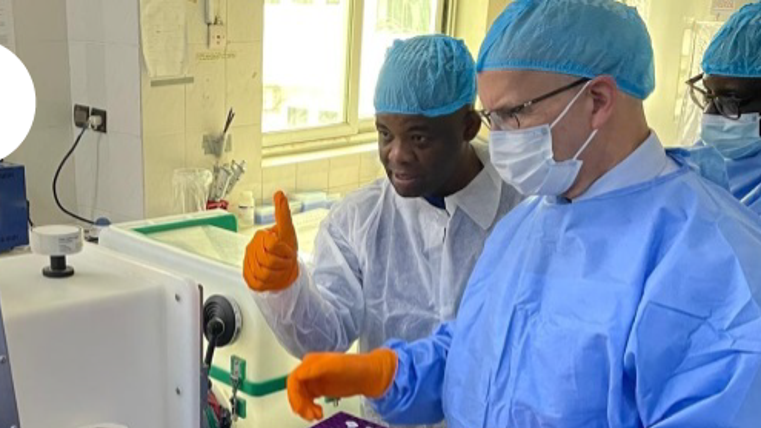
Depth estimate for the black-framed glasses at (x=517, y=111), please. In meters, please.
1.586 m
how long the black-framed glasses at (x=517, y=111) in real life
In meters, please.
0.145 m
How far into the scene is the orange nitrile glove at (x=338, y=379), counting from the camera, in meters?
1.730 m
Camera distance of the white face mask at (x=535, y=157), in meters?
1.565 m
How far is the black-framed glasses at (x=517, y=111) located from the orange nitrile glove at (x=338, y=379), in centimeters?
42.8 cm
